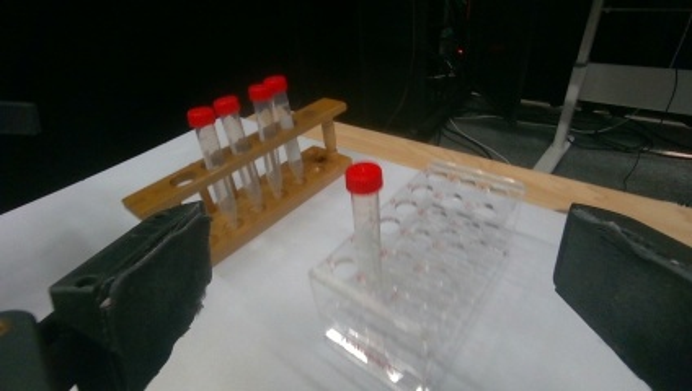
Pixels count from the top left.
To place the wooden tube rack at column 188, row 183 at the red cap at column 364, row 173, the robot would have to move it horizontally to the right in the image.
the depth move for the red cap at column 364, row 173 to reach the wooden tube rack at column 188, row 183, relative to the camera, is farther
